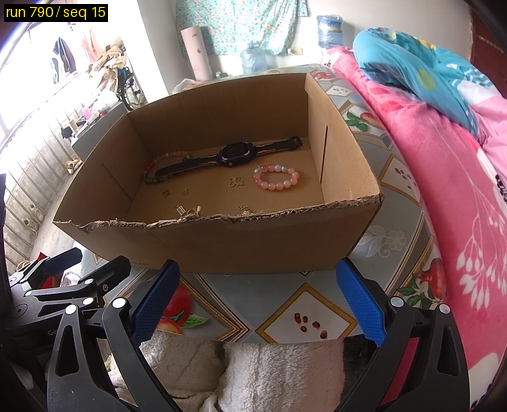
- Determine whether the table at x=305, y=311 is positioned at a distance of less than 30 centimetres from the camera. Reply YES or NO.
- YES
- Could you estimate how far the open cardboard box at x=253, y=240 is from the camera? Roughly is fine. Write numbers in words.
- eleven centimetres
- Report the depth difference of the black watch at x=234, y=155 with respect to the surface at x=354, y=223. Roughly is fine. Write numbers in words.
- twenty-four centimetres
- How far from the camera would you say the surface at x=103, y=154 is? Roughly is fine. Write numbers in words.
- twenty-four centimetres
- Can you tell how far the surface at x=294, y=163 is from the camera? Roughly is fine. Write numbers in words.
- thirty-two centimetres
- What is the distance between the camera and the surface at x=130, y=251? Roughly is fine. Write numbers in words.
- fifteen centimetres
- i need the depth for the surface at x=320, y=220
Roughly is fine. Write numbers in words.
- nine centimetres
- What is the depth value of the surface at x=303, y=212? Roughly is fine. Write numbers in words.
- nine centimetres
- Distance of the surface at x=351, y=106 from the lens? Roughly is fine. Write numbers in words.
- thirty-two centimetres
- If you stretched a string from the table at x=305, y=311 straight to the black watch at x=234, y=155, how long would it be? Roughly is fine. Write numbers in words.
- twenty-seven centimetres
